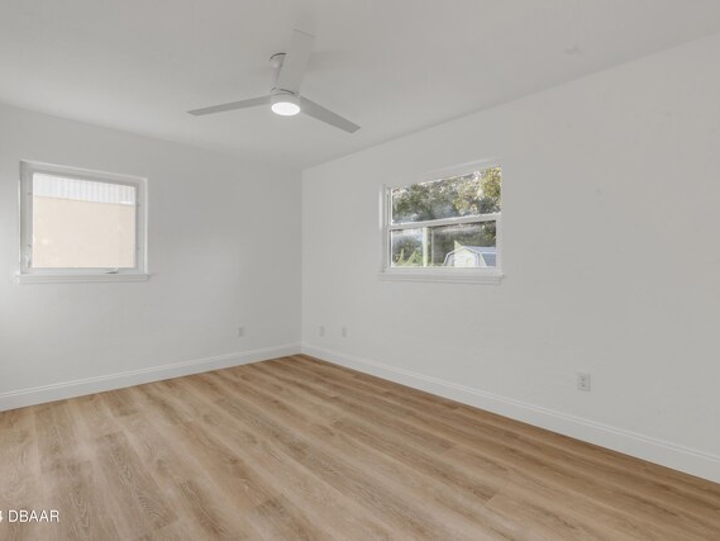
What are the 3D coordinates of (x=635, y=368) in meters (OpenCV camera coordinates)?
(1.74, 0.61, 2.29)

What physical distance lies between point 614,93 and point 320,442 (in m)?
3.00

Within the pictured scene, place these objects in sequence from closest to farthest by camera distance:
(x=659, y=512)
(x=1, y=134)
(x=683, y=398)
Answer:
(x=659, y=512)
(x=683, y=398)
(x=1, y=134)

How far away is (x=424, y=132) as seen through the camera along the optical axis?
3.49 metres

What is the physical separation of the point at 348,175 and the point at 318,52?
2134 millimetres

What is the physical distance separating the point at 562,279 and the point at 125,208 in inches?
158

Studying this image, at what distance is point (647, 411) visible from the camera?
224cm

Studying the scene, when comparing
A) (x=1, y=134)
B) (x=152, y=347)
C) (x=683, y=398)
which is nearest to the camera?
(x=683, y=398)

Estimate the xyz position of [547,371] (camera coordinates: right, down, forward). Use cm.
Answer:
(137, 74, 267)

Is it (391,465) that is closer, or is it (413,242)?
(391,465)

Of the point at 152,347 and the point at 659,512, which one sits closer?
the point at 659,512

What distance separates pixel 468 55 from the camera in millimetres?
2222

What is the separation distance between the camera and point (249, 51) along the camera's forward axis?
2201 mm

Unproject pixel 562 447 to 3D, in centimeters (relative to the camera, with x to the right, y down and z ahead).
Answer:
(133, 116, 239)

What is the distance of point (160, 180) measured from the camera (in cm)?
379

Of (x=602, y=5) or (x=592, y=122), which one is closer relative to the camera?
(x=602, y=5)

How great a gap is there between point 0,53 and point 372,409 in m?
3.47

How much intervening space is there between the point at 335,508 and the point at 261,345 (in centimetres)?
302

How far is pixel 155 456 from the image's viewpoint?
2277 mm

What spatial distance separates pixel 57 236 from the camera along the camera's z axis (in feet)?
10.9

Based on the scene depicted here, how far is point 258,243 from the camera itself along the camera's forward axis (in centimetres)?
458

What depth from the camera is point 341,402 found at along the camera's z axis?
10.5ft

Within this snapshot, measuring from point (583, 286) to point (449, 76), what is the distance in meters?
1.71
